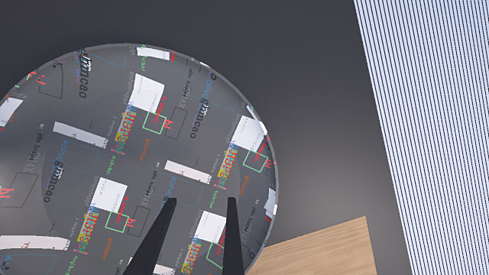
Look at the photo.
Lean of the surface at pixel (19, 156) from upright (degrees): 56 degrees
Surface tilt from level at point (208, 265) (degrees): 32 degrees
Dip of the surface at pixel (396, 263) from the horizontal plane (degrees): 0 degrees
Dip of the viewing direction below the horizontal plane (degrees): 82 degrees
